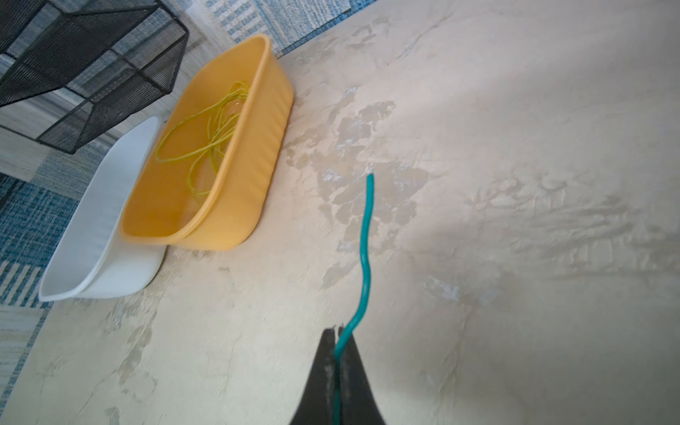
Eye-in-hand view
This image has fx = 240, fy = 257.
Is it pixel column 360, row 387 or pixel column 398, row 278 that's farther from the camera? Farther: pixel column 398, row 278
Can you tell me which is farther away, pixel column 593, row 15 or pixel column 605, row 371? Pixel column 593, row 15 is deeper.
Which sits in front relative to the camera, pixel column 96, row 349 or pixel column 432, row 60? Pixel column 432, row 60 is closest.
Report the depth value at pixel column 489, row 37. I'd estimate 208 millimeters.
